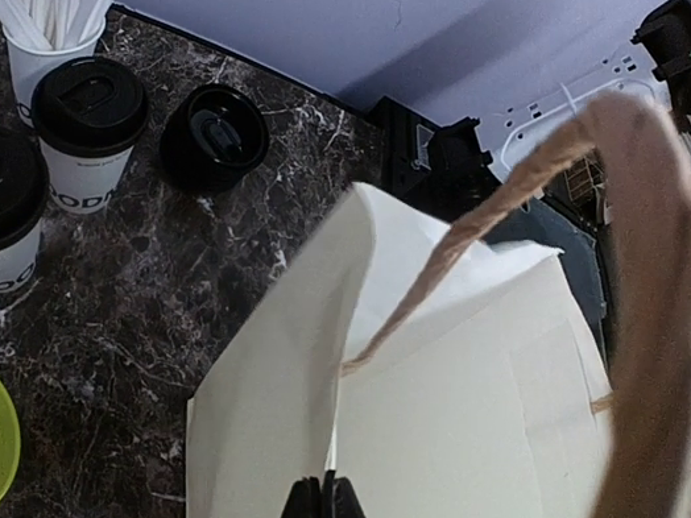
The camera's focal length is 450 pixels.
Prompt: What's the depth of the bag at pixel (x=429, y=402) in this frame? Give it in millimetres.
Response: 203 mm.

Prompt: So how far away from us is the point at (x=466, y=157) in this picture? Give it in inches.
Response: 17.0 in.

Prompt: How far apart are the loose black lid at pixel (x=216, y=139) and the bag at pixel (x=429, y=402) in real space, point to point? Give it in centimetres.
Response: 29.4 cm.

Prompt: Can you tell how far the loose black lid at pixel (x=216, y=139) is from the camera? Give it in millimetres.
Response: 383 mm.

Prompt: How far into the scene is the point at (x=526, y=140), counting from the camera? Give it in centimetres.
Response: 39.5 cm.

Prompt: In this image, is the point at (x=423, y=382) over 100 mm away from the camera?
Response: Yes.

